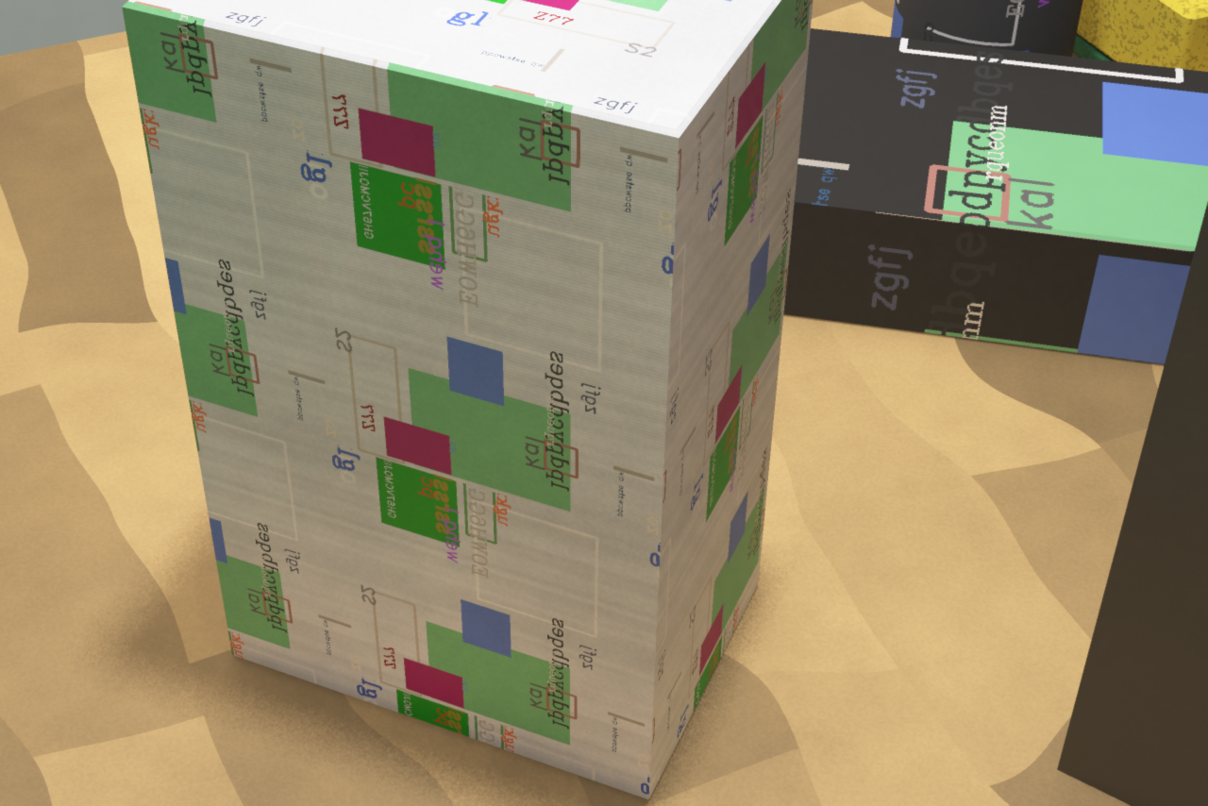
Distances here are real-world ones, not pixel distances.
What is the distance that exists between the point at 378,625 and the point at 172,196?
3.85 inches

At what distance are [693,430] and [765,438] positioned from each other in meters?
0.060

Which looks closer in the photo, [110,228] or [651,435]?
[651,435]

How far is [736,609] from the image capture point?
398 mm

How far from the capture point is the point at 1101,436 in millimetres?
454

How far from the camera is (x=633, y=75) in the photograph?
0.923 ft

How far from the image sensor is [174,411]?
1.499 feet

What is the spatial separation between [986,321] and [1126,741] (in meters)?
0.146

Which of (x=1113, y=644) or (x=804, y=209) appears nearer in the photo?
(x=1113, y=644)

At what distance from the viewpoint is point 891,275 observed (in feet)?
1.556

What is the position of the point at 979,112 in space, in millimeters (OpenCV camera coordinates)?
(100, -78, 498)

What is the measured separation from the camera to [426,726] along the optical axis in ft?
1.253

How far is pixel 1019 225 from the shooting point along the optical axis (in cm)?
45.8

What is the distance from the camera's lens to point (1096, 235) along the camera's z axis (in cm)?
45.5

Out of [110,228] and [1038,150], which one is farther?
[110,228]

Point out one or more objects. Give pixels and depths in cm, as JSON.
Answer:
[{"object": "box", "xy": [482, 343], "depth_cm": 31.0}]

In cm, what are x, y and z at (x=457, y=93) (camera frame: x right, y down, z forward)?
(-2.2, -4.7, 28.1)

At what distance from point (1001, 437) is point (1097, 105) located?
10.7 centimetres
